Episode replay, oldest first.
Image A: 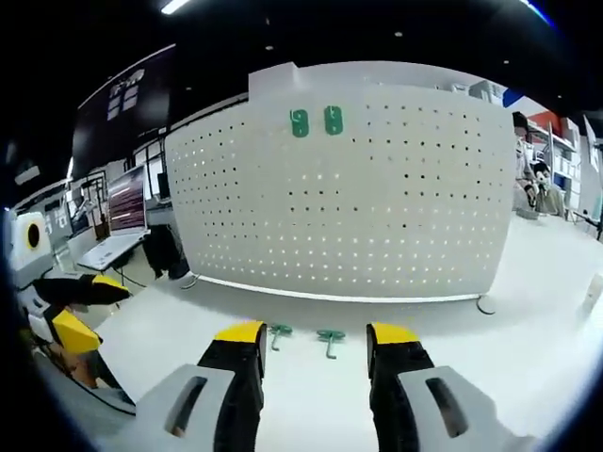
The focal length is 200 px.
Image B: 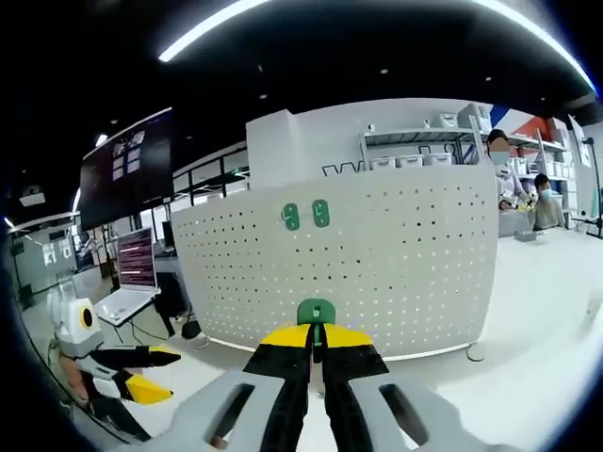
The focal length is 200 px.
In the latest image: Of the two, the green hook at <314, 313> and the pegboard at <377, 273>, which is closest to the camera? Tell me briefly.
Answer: It's the green hook.
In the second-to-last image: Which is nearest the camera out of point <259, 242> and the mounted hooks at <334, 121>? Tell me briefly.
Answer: That would be the mounted hooks at <334, 121>.
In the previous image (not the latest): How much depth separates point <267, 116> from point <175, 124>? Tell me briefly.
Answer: Around 3.144 m, I think.
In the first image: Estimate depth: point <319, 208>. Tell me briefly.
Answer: Looks like 0.309 m.
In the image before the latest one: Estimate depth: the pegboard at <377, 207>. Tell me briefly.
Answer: Somewhere near 0.286 m.
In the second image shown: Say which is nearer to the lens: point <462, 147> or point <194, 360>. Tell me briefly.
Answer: Point <194, 360>, it seems.
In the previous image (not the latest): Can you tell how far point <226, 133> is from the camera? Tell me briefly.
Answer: It's about 0.300 m away.
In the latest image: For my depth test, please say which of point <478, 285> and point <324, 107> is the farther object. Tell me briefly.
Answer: Point <324, 107> is more distant.
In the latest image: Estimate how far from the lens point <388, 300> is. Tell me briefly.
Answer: Point <388, 300> sits about 0.314 m away.
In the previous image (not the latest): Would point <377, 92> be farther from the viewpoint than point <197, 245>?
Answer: No.
